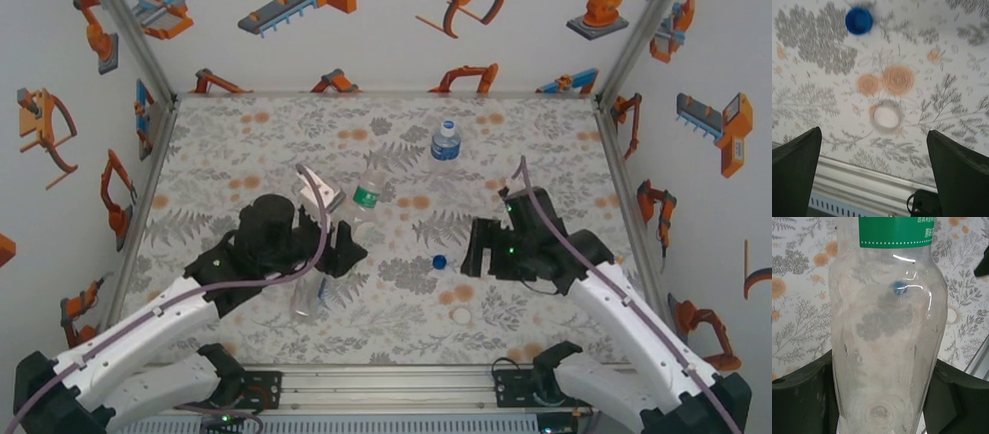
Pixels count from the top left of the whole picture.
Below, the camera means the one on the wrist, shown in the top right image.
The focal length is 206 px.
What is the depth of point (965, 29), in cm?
21.4
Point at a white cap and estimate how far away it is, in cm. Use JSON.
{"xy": [886, 116], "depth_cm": 28.1}
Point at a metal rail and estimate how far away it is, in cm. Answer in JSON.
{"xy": [865, 182], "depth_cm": 33.8}
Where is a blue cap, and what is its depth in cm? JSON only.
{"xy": [859, 20], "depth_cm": 24.5}
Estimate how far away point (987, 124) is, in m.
0.241
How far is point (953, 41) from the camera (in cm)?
22.2
